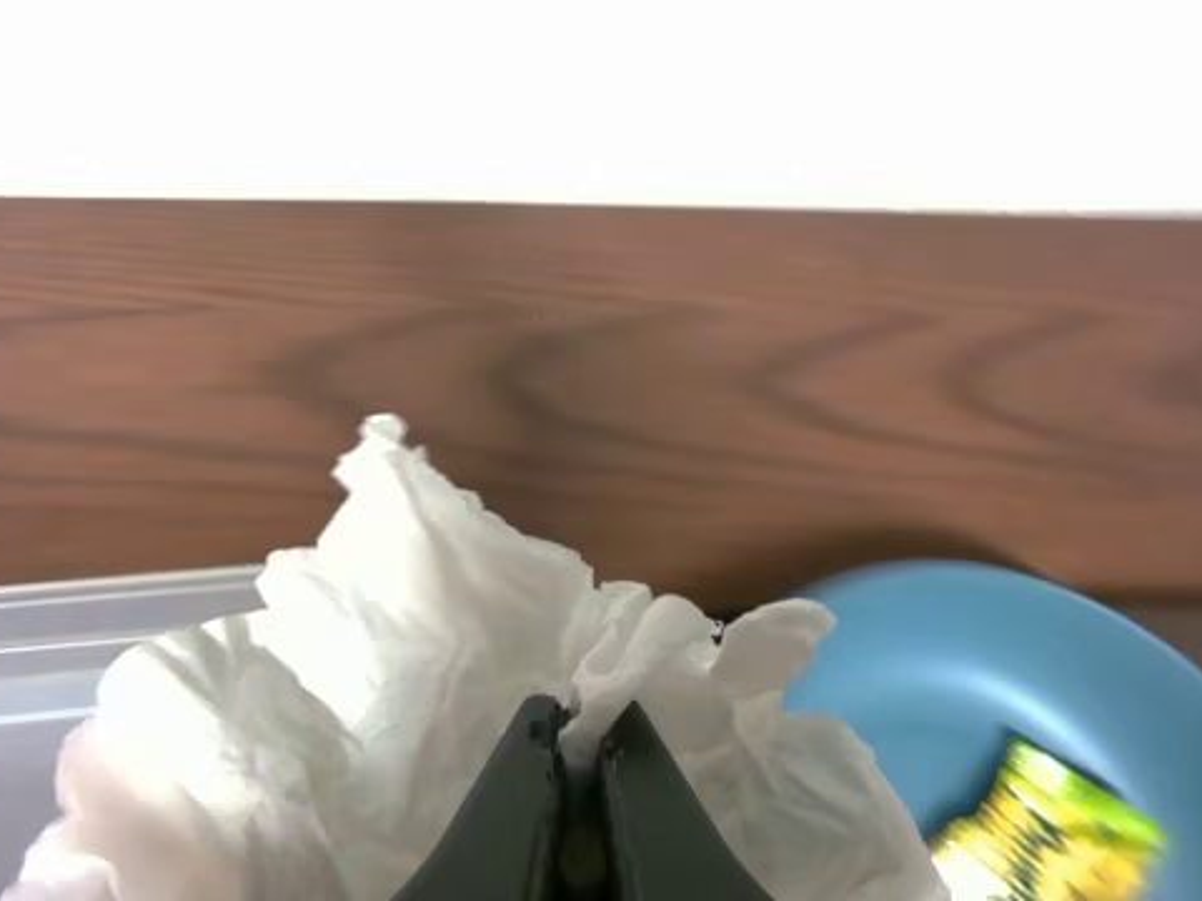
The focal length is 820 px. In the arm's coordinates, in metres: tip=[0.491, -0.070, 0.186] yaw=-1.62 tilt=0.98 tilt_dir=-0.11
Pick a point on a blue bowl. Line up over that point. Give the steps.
Blue bowl: at (975, 654)
Going straight down, the gripper lands at: (514, 847)
Error right in the image: about 0.151 m
Error up in the image: about 0.058 m
Image right, in the arm's axes = (cos(yaw), sin(yaw)) = (cos(-1.62), sin(-1.62)) = (-0.049, -0.999)
Image up, in the arm's axes = (-sin(yaw), cos(yaw)) = (0.999, -0.049)
Move = error right * image right + error up * image up = 0.151 * (-0.049, -0.999) + 0.058 * (0.999, -0.049) = (0.051, -0.154) m
Target = tip + move = (0.491, -0.070) + (0.051, -0.154) = (0.542, -0.224) m
Length of the move = sqrt(0.051^2 + (-0.154)^2) = 0.162 m
Lined up before the move (within 0.02 m)? 0.162 >= 0.02, so no
